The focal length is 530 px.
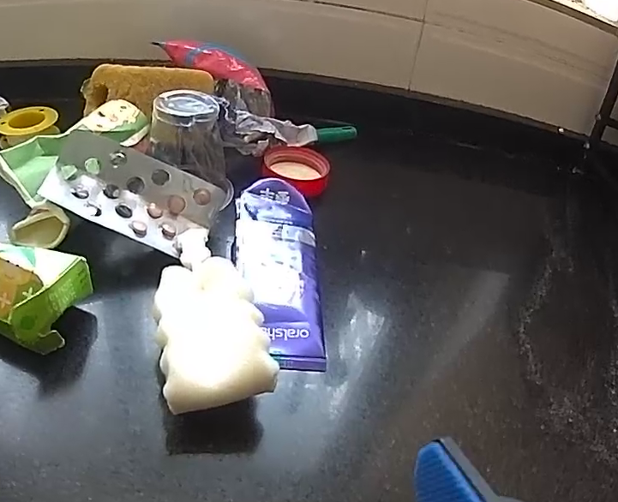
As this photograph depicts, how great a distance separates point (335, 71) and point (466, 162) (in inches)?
5.97

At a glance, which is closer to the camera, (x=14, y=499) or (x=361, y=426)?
(x=14, y=499)

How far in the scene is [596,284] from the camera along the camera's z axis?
1.284 feet

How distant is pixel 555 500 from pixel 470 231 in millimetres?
221

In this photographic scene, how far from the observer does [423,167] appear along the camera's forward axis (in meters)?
0.469

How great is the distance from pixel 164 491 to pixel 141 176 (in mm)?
195

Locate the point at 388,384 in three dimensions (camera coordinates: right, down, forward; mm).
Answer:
(44, 70, 278)

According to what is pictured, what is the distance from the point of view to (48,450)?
0.683 feet

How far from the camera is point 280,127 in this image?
1.370 ft

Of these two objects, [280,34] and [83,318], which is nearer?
[83,318]

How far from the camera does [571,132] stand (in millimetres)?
525

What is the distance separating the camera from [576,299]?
37.1 centimetres

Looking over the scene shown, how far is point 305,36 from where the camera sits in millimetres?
468

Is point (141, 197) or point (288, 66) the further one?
point (288, 66)

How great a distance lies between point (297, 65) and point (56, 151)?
0.256 meters

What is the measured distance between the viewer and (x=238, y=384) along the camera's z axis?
22.3 cm

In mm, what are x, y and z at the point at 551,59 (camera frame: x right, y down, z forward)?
(258, -198, 482)

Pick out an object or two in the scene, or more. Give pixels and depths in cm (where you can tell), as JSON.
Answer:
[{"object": "yellow tape spool", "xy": [27, 126], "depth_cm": 41.3}, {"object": "purple toothpaste tube", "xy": [280, 274], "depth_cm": 30.6}, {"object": "pill blister", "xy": [135, 201], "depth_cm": 32.2}, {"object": "red lid", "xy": [297, 169]}]
